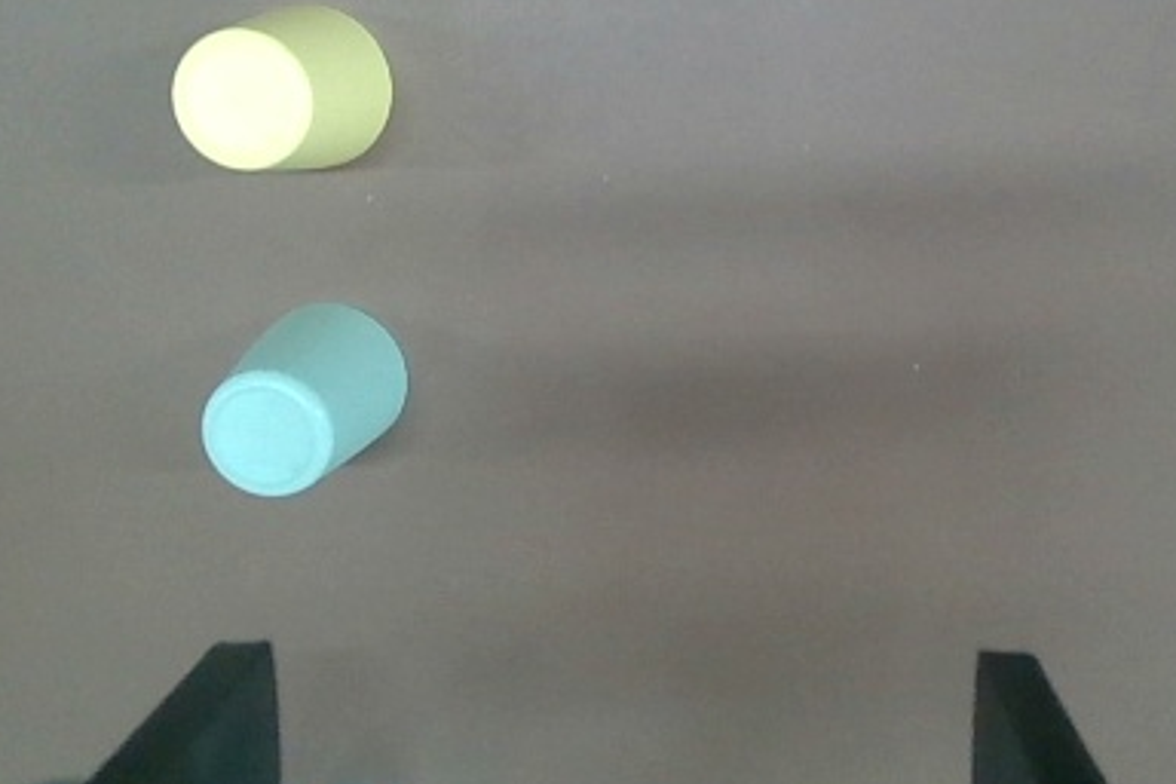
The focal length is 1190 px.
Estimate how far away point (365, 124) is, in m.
0.532
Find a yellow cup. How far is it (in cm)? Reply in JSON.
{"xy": [283, 90], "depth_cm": 46.8}
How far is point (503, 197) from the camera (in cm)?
56.1
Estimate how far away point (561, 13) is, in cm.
54.3
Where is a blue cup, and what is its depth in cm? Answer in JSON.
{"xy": [316, 393], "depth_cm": 50.0}
